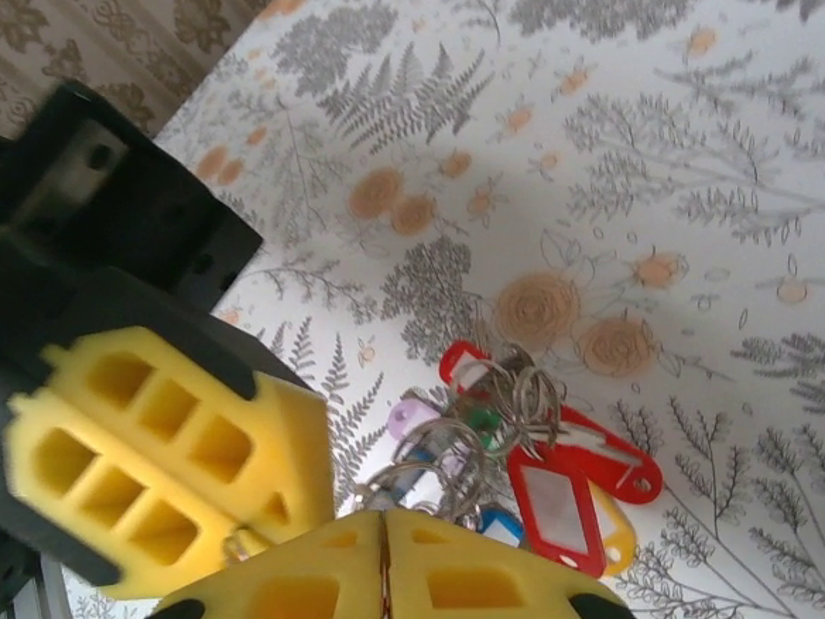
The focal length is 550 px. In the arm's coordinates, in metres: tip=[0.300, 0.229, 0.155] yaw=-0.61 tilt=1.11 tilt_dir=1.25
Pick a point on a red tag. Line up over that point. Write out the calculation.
Red tag: at (619, 467)
Going straight down, the gripper lands at: (581, 611)
Error right in the picture ≈ 0.025 m
Error up in the picture ≈ 0.044 m
Picture right, in the arm's axes = (cos(yaw), sin(yaw)) = (cos(-0.61), sin(-0.61)) = (0.820, -0.573)
Picture up, in the arm's axes = (-sin(yaw), cos(yaw)) = (0.573, 0.820)
Move = error right × picture right + error up × picture up = 0.025 × (0.820, -0.573) + 0.044 × (0.573, 0.820) = (0.046, 0.022) m
Goal = tip + move = (0.300, 0.229) + (0.046, 0.022) = (0.346, 0.251) m
Distance to move = √(0.046² + 0.022²) = 0.051 m
Lined up to begin with (within 0.02 m)? 0.051 ≥ 0.02, so no
